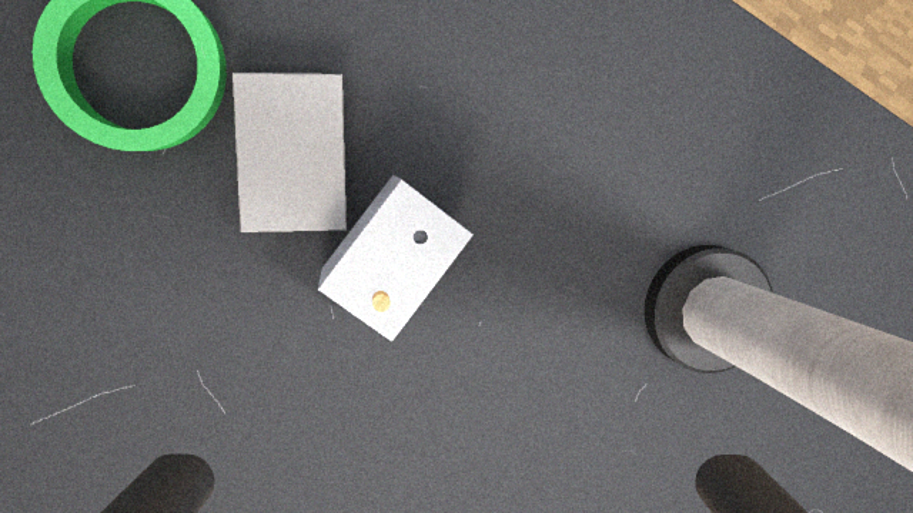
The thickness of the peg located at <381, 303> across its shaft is 10 millimeters.
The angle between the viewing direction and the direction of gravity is 13°.
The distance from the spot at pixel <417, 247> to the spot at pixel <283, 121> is 112 millimeters.
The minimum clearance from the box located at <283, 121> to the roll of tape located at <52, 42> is 7 millimeters.
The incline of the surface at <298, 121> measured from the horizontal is 0°.
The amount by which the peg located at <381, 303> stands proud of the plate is 10 millimeters.
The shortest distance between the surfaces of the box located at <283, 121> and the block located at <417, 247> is 4 millimeters.
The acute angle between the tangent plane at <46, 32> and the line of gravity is 90°.
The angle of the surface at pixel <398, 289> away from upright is 90°.
